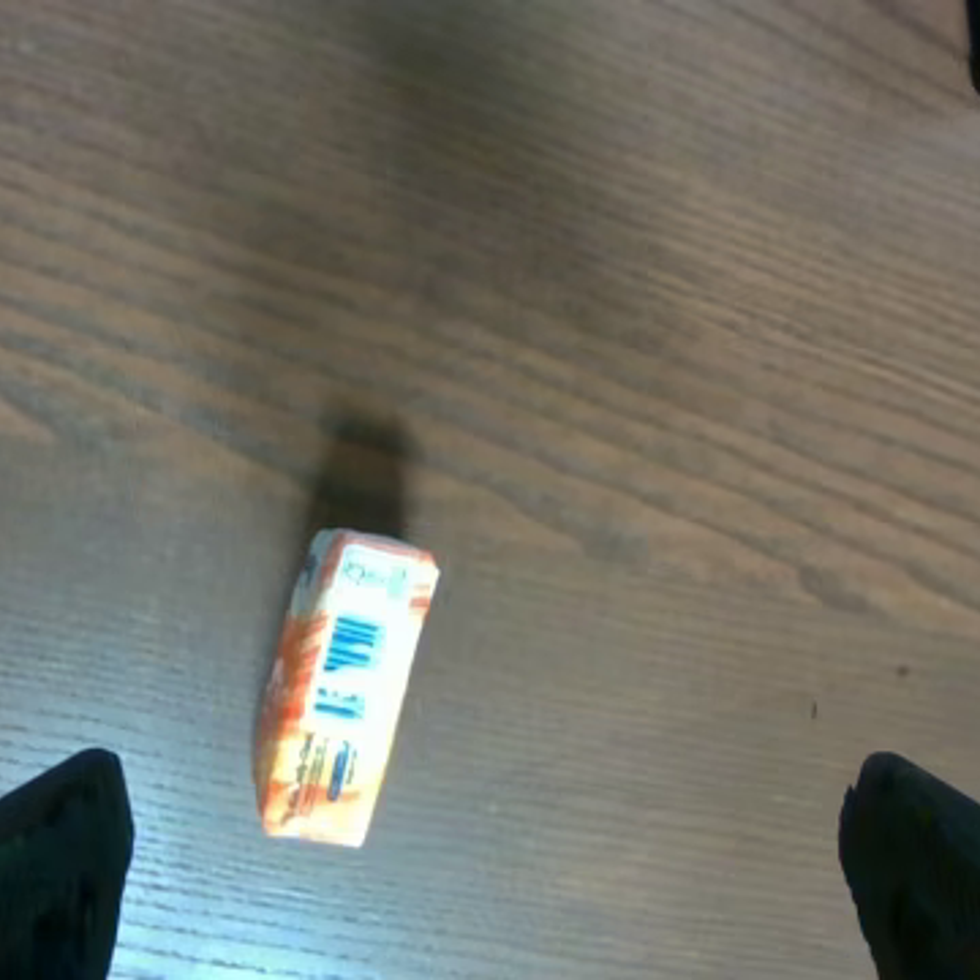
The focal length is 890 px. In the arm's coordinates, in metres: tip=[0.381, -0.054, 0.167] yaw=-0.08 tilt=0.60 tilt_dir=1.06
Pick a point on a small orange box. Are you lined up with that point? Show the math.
Small orange box: pixel (368, 581)
Going straight down, the gripper lands at: (338, 669)
Offset right in the picture ≈ 0.006 m
Offset up in the picture ≈ 0.021 m
Picture right, in the arm's axes = (cos(yaw), sin(yaw)) = (cos(-0.08), sin(-0.08)) = (0.997, -0.080)
Picture up, in the arm's axes = (-sin(yaw), cos(yaw)) = (0.080, 0.997)
Move = offset right * picture right + offset up * picture up = 0.006 * (0.997, -0.080) + 0.021 * (0.080, 0.997) = (0.008, 0.020) m
Goal = tip + move = (0.381, -0.054) + (0.008, 0.020) = (0.389, -0.034) m
Distance to move = sqrt(0.008^2 + 0.020^2) = 0.022 m
Lined up (within 0.02 m)? 0.022 >= 0.02, so no
